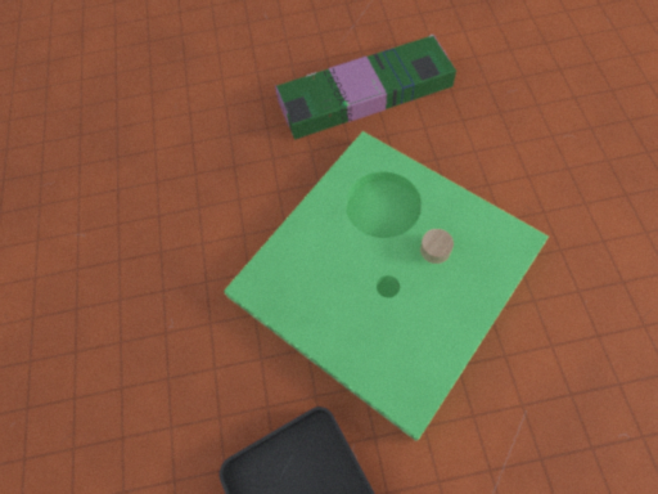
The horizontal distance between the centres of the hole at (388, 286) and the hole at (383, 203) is 5.2cm.
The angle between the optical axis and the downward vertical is 25 deg.
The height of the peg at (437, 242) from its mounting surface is 1.0cm.
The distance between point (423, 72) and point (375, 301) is 16.2cm.
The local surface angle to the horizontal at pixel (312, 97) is 0 deg.
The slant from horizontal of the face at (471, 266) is 0 deg.
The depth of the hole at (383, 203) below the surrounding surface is 1.0cm.
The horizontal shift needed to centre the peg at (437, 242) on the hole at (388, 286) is 3.5cm.
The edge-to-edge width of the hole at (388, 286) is 1.3cm.
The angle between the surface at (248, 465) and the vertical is 90 deg.
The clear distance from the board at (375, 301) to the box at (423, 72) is 1.8cm.
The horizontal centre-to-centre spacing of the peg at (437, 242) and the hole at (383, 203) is 4.2cm.
